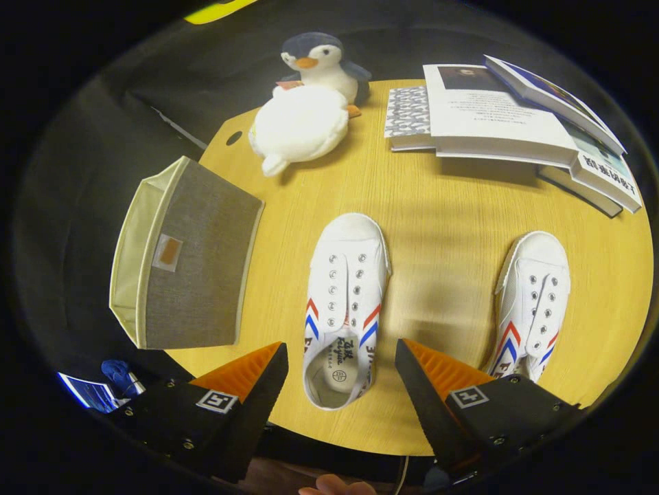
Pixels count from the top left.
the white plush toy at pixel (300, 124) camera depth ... 27 centimetres
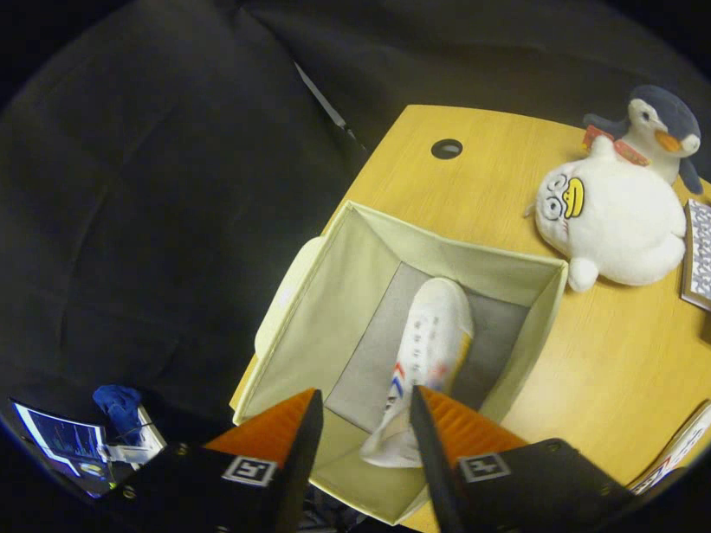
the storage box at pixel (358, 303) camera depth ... 35 centimetres
